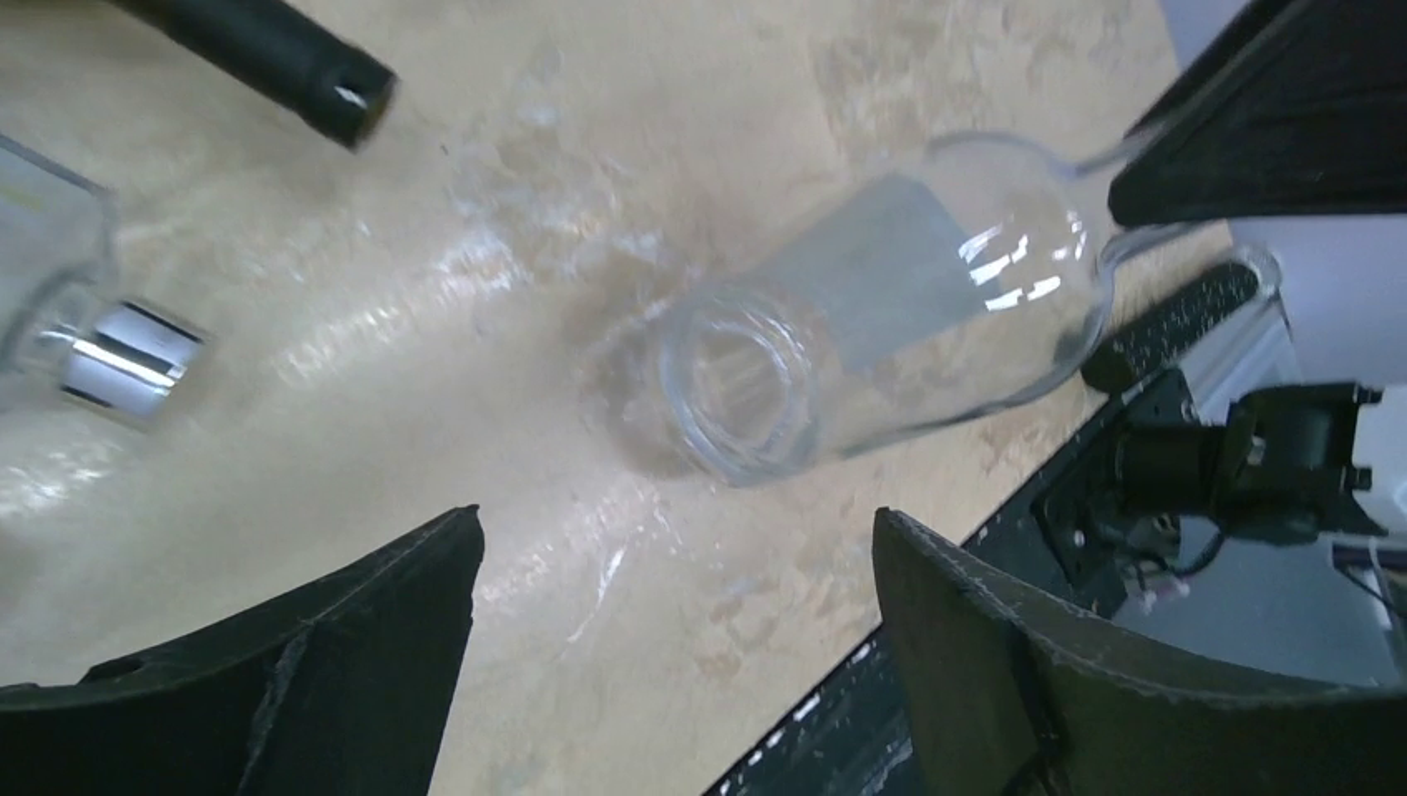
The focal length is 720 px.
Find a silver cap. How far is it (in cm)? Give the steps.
Pixel: (130, 360)
Edge pixels: (102, 409), (156, 312)
Span in the image = √((156 − 102)² + (409 − 312)²) = 111 px
True span ≈ 2.9 cm
Depth = focal length × true span ÷ span in the image = 720 × 2.9 ÷ 111 = 18.8 cm
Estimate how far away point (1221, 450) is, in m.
0.43
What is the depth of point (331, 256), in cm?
26.9
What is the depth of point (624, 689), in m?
0.32
